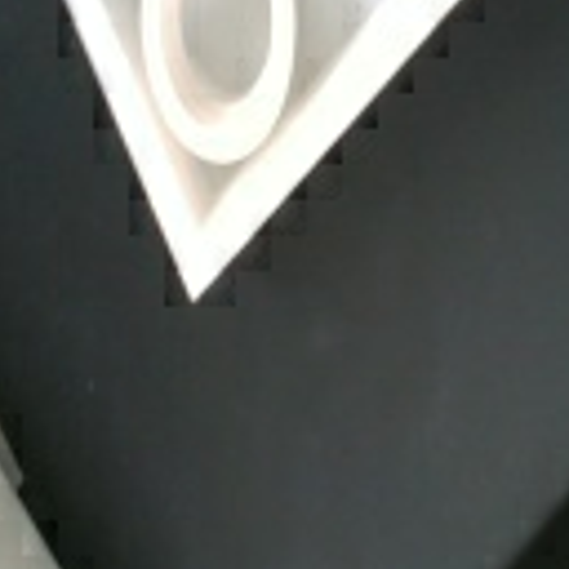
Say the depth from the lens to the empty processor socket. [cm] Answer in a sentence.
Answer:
The camera can't see the empty processor socket from here.
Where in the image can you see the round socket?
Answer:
(x=220, y=33)
